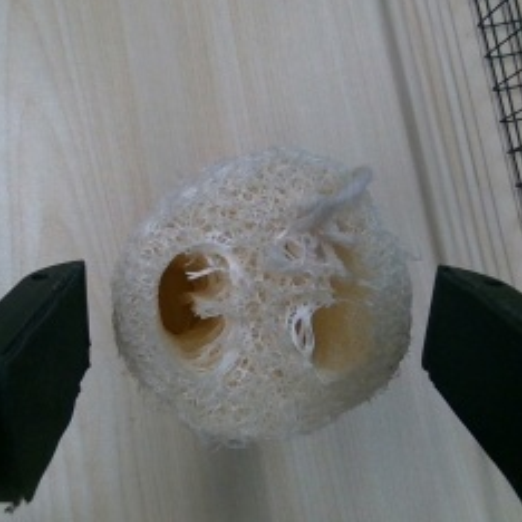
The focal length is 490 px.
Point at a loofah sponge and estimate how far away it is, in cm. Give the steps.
Position in the image: (259, 282)
Edges: (124, 355), (396, 242)
Apparent span = √((396 − 124)² + (355 − 242)²) = 295 px
Real span ≈ 6.1 cm
Distance = focal length × real span / apparent span = 490 × 6.1 / 295 = 10.1 cm
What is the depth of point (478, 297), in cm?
8.3
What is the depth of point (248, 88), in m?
0.184
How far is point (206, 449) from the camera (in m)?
0.172
